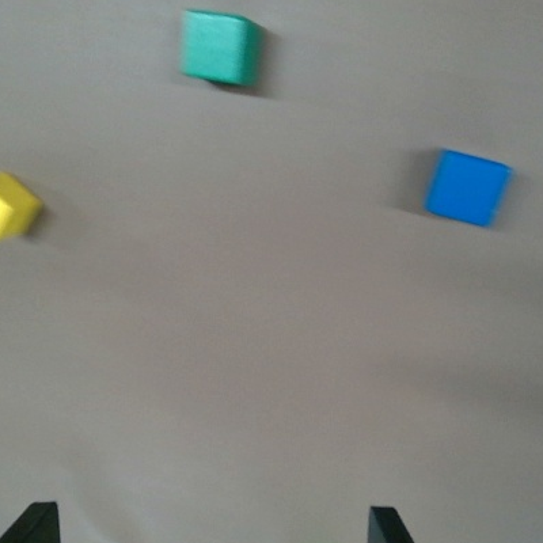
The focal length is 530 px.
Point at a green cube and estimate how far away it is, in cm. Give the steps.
Pixel: (221, 42)
Opposite edges: (184, 43), (259, 52)
Span in the image = √((259 − 184)² + (52 − 43)²) = 76 px
Actual span ≈ 6.5 cm
Distance = focal length × actual span ÷ span in the image = 530 × 6.5 ÷ 76 = 45.3 cm
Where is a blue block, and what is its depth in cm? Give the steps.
Pixel: (466, 189)
Opposite edges: (434, 178), (500, 197)
Span in the image = √((500 − 434)² + (197 − 178)²) = 69 px
Actual span ≈ 5.3 cm
Distance = focal length × actual span ÷ span in the image = 530 × 5.3 ÷ 69 = 40.7 cm
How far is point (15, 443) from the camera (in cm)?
71.6
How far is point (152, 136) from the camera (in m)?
0.512
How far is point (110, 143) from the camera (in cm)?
52.6
